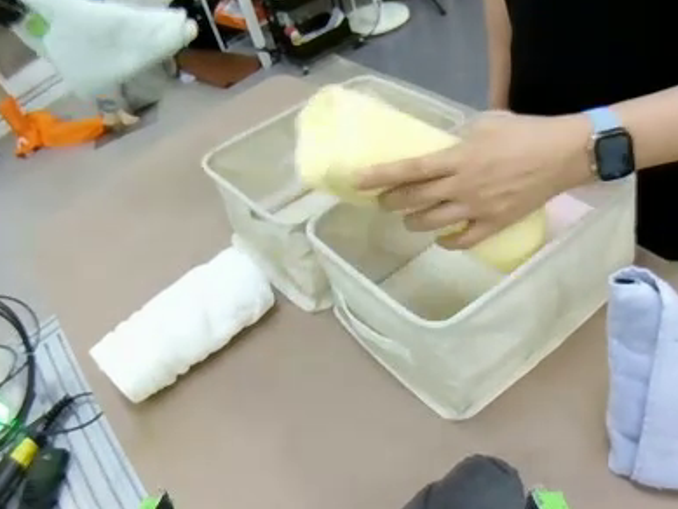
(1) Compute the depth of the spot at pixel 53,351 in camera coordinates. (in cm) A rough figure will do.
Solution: about 104 centimeters
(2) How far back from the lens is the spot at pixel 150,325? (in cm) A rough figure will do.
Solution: about 68 centimeters
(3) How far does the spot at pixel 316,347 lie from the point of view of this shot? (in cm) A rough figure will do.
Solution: about 70 centimeters
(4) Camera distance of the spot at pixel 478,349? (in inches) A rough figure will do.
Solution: about 21 inches
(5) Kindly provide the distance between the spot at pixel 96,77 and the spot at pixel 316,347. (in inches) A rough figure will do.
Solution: about 18 inches
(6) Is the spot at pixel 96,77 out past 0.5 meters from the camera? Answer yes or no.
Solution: yes
